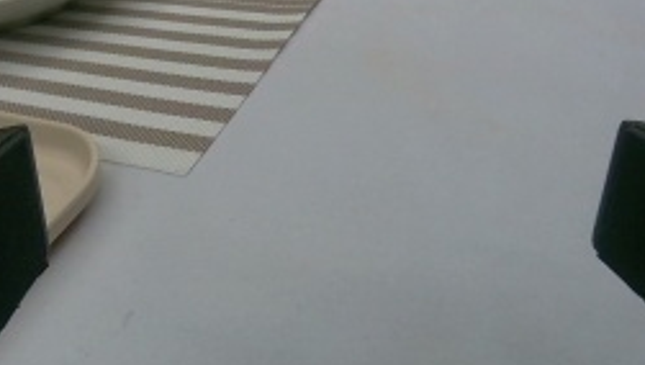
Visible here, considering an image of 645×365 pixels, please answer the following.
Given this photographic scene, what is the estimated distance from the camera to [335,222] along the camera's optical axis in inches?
7.71

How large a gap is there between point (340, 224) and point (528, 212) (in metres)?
0.065

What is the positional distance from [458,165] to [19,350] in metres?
0.162

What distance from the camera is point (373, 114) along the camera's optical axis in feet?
0.812

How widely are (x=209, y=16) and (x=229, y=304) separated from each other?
219 mm

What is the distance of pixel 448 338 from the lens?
0.160 m

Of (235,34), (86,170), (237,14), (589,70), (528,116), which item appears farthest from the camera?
(237,14)

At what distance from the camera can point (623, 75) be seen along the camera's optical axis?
10.50 inches

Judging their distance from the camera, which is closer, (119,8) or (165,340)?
(165,340)

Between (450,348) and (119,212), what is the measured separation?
12.4 centimetres

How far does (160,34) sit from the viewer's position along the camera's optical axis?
1.034 feet

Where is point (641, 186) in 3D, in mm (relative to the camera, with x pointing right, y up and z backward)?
(41, 0, -76)

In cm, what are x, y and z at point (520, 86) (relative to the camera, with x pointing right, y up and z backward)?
(9.0, 4.5, -26.1)

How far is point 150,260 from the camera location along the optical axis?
18.5cm

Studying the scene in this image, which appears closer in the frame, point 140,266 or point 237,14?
point 140,266

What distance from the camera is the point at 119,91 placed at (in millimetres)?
268

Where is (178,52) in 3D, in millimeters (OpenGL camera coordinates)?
(-79, 71, -298)

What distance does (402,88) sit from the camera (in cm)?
26.3

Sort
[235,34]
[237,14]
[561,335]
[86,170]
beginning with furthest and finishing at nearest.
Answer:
[237,14], [235,34], [86,170], [561,335]

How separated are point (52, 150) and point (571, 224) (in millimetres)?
199

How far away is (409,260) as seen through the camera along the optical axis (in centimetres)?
18.2

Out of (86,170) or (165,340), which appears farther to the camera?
(86,170)

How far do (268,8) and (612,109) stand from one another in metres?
0.196
